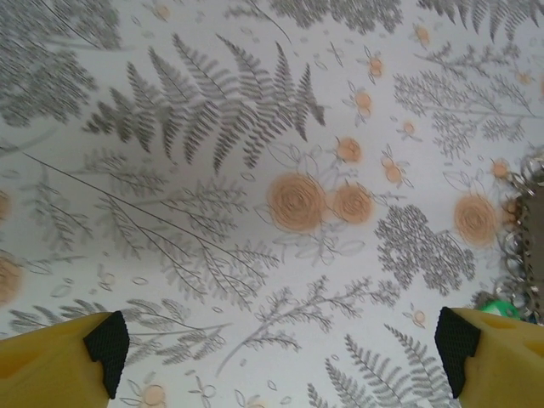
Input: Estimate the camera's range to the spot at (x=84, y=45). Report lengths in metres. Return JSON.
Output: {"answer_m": 0.207}
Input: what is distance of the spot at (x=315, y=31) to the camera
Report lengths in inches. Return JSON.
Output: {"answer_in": 10.0}
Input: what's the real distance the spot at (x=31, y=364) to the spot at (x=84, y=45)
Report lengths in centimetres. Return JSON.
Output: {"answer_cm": 20.7}
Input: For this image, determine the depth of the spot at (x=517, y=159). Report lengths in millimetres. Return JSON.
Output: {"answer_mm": 282}
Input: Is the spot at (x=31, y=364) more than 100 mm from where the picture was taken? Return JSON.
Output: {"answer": false}
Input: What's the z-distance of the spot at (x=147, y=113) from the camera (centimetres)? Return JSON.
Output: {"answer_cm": 20.8}
